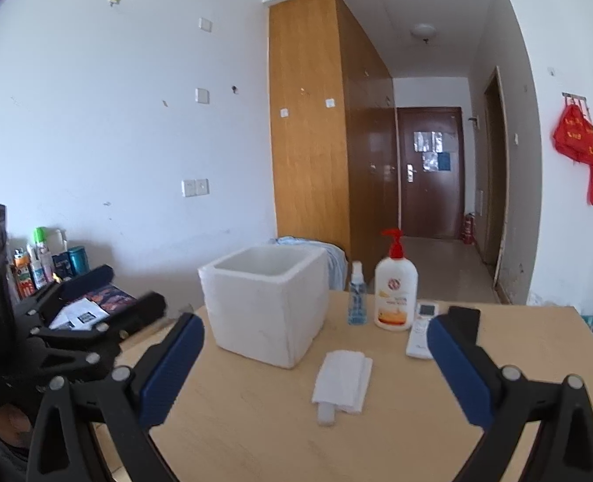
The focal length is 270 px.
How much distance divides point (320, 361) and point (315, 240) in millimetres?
1569

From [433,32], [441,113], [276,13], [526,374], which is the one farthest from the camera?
[441,113]

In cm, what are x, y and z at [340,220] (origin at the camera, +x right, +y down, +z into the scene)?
(30.3, -13.8, 184.8)

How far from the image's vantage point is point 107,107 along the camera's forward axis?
84.9 centimetres

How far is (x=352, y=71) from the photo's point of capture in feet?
5.771

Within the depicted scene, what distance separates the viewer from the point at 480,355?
0.232 feet

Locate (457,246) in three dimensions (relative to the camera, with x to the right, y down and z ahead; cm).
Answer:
(226.9, 8.9, 331.9)

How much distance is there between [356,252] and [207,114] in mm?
1426

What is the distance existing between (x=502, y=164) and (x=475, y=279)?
1.262m

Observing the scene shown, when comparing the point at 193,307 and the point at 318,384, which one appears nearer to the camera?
the point at 318,384

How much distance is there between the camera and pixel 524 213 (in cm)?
137.1

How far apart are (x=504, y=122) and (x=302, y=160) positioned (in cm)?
179.3

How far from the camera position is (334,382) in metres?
0.352

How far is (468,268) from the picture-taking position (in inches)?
100.91

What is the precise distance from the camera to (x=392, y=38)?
218.6 cm

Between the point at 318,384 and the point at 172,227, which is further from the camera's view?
the point at 172,227

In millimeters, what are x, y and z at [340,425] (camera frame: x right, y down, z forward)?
(52, 239, 285)

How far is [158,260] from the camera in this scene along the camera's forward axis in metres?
1.198

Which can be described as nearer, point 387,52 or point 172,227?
point 172,227

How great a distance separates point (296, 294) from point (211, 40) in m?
1.657

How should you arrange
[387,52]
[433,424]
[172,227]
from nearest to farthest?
[433,424] < [172,227] < [387,52]

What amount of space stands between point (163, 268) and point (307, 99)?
4.723 ft

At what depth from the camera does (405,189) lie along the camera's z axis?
387.7cm
